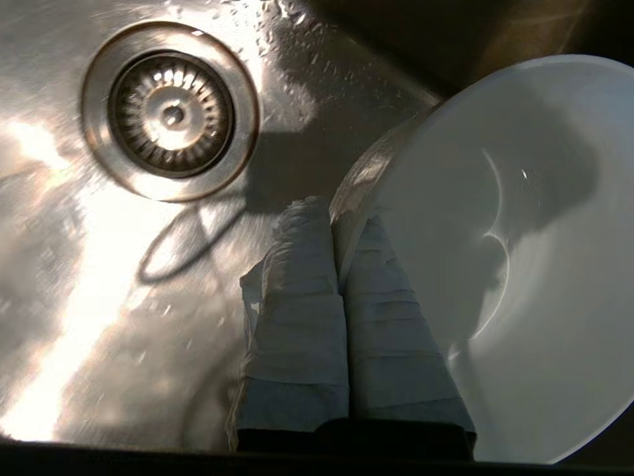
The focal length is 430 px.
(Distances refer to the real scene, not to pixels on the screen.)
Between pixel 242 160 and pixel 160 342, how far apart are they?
144 mm

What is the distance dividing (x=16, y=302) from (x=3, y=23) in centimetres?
17.4

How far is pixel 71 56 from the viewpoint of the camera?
9.73 inches

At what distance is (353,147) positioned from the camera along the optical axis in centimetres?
30.9

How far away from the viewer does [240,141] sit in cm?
29.0

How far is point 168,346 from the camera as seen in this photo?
0.30 meters

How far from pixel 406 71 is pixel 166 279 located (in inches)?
8.91

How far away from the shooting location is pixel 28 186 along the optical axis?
261 mm

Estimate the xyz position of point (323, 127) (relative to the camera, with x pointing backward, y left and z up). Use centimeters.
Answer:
(-30.1, -0.3, 7.8)

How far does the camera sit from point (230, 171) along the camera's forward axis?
0.958 feet

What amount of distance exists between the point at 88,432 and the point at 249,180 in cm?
21.9

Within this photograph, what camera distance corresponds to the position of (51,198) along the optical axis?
0.27 meters

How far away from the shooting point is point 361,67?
0.30 m

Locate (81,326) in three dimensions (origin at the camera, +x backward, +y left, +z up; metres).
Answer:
(-0.284, 0.166, -0.062)

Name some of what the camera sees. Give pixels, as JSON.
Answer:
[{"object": "strainer", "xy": [170, 110]}, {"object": "bowl", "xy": [560, 265]}]
